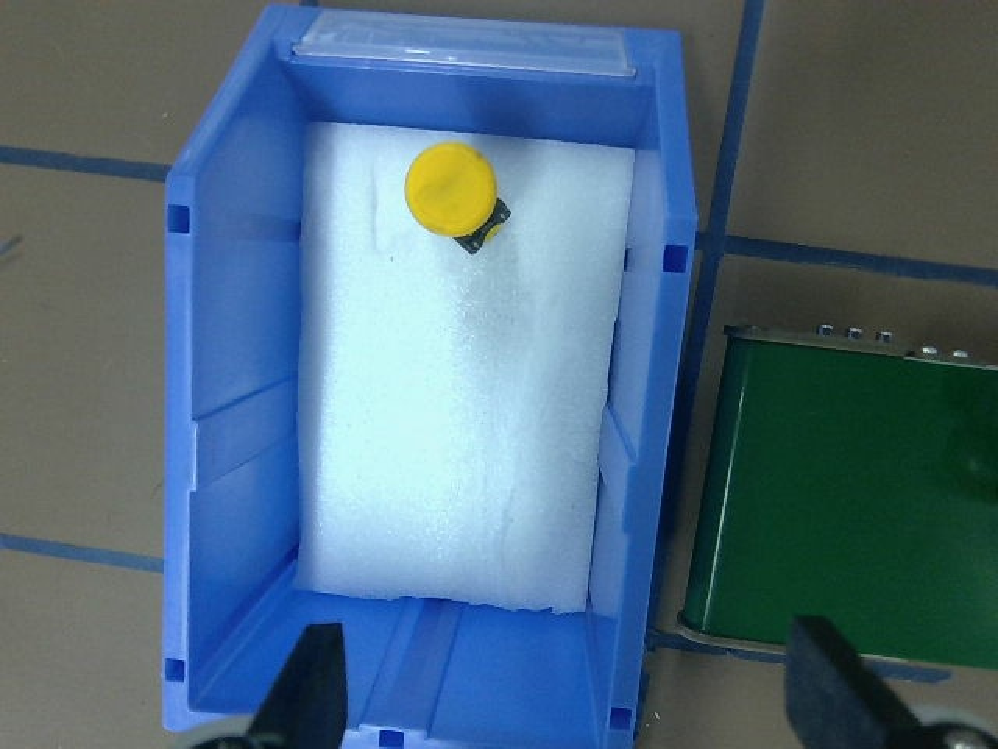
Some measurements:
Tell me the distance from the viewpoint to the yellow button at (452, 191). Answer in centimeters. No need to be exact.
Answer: 30cm
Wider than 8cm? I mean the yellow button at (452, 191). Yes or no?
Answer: No
